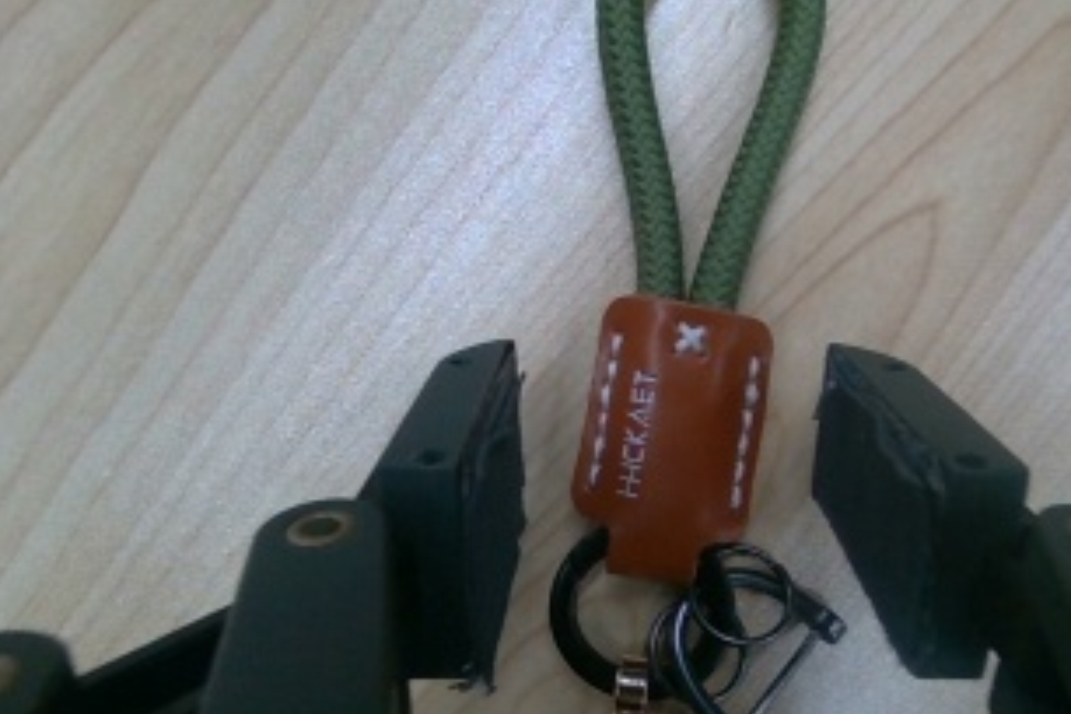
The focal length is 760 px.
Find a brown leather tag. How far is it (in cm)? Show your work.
Position in the image: (677, 407)
Edges: (647, 575), (692, 306)
Size in pixels = sqrt((692 - 647)^2 + (575 - 306)^2) = 273 px
Physical size: about 3.9 cm
Depth = focal length * physical size / size in pixels = 760 * 3.9 / 273 = 10.9 cm
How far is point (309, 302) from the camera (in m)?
0.12
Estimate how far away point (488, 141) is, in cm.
11.6
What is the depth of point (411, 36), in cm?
11.6
